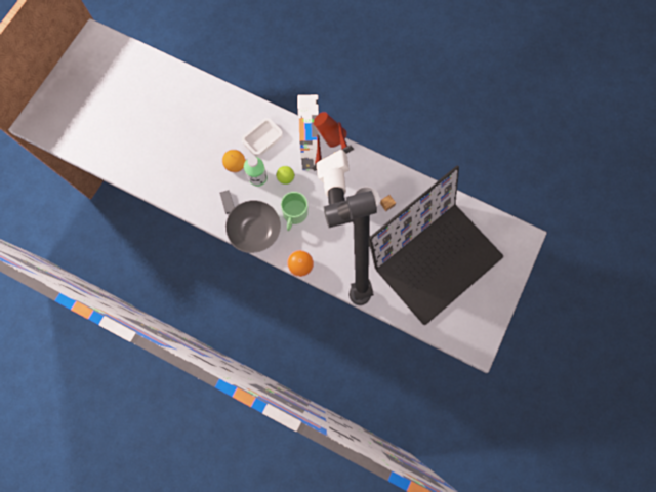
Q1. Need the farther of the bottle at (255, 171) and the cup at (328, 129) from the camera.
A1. The bottle.

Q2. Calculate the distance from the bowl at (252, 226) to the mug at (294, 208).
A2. 0.15m.

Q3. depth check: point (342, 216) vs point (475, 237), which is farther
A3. Point (475, 237).

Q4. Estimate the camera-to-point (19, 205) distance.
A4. 2.45m.

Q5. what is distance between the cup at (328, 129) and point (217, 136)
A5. 0.56m.

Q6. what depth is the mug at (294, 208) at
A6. 1.74m.

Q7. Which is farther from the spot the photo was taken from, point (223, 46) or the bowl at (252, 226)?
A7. Point (223, 46).

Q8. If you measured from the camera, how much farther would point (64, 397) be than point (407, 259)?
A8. 0.54m.

